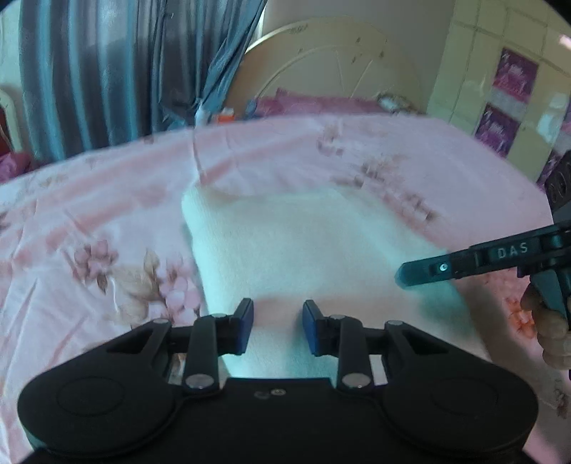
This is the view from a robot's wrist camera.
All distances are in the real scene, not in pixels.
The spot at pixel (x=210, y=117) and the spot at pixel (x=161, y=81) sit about 348 mm from each other.
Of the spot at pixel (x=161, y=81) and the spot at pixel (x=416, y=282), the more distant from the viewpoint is the spot at pixel (x=161, y=81).
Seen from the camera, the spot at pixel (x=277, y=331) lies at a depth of 156 mm.
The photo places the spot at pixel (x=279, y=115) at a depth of 1432 mm.
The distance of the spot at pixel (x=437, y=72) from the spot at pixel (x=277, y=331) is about 2985 mm.
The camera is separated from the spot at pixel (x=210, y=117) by 1312 mm.
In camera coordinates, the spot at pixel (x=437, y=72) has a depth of 1923 mm.
